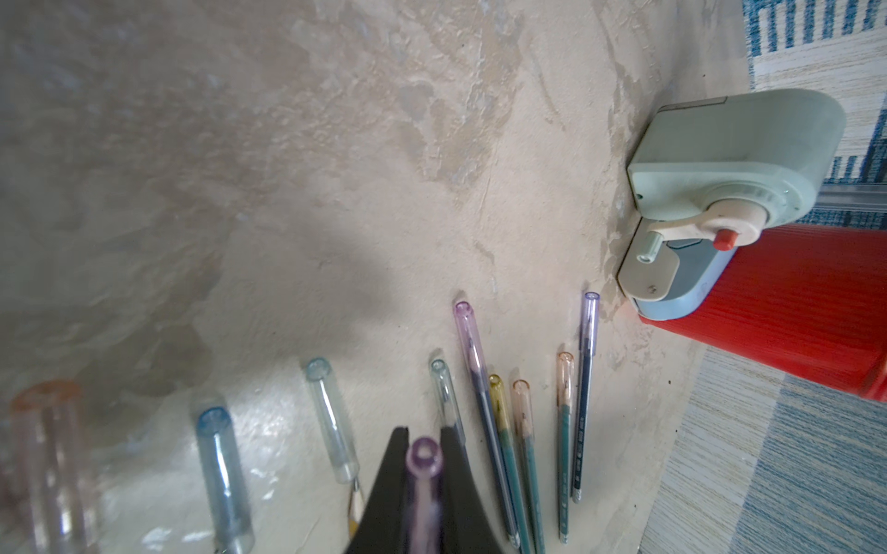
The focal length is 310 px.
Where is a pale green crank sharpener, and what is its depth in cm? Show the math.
Pixel: (731, 162)
Endpoints: (657, 113), (760, 232)
Apparent span = sqrt((760 - 657)**2 + (232 - 113)**2) = 157 px
Actual span ~ 9.4 cm
Distance from the camera = focal length * actual span / apparent span = 310 * 9.4 / 157 = 18.6 cm
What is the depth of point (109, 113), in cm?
6.7
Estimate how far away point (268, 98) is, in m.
0.08
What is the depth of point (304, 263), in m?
0.10
